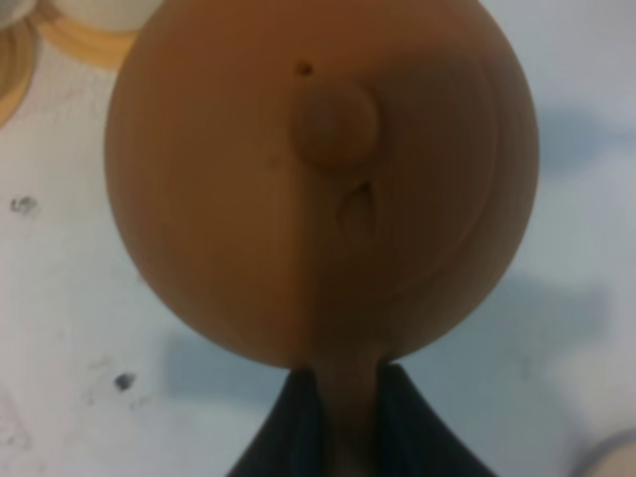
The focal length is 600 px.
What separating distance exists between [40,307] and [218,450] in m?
0.078

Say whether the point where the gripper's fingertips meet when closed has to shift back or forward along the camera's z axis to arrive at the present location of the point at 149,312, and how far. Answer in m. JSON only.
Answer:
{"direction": "forward", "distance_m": 0.087}

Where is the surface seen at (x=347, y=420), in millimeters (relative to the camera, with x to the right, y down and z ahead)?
(5, 31, 106)

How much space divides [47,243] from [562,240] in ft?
0.653

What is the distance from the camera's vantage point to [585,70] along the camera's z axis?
0.262m

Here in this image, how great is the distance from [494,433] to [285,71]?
0.590 feet

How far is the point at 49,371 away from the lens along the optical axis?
0.649 feet

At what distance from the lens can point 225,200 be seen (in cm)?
13.4

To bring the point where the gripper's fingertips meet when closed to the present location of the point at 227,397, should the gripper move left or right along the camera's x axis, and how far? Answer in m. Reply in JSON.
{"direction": "left", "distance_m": 0.035}

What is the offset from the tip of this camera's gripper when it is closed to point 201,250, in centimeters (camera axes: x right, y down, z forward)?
(-2.9, -2.7, 1.5)

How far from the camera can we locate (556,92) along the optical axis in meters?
0.258

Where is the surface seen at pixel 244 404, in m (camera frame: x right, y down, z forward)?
(-0.027, 0.059, 0.217)

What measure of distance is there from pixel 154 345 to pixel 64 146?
72mm

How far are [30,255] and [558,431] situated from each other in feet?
0.711

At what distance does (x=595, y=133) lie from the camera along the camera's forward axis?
263 mm

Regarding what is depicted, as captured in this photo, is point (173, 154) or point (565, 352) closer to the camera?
point (173, 154)

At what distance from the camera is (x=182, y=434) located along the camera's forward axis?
0.211 metres

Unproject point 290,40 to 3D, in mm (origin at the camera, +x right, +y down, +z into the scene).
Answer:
(-7, -46, 139)

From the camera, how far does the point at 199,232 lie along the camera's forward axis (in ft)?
0.442

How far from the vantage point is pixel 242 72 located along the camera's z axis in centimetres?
13.7

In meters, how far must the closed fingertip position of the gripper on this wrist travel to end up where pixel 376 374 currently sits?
0.014

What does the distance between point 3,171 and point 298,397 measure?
141 millimetres

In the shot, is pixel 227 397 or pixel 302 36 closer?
pixel 302 36

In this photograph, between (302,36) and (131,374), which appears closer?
(302,36)

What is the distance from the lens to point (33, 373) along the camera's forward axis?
19.6 centimetres
